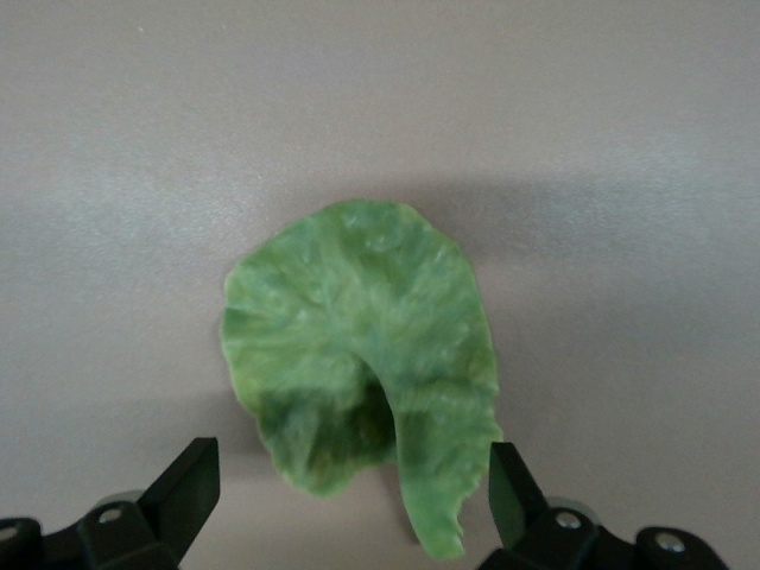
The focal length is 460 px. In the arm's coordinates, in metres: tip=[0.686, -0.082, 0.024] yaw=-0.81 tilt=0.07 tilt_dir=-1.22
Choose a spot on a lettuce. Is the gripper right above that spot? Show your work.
Lettuce: pixel (358, 369)
Where the gripper would land: (354, 436)
Offset right in the picture ≈ 0.003 m
Offset up in the picture ≈ 0.028 m
Picture right, in the arm's axes = (cos(yaw), sin(yaw)) = (cos(-0.81), sin(-0.81)) = (0.689, -0.724)
Picture up, in the arm's axes = (-sin(yaw), cos(yaw)) = (0.724, 0.689)
Move = offset right * picture right + offset up * picture up = 0.003 * (0.689, -0.724) + 0.028 * (0.724, 0.689) = (0.022, 0.017) m
Goal = tip + move = (0.686, -0.082) + (0.022, 0.017) = (0.708, -0.065) m
Length of the move = sqrt(0.022^2 + 0.017^2) = 0.028 m
Lined up (within 0.02 m)? 0.028 >= 0.02, so no
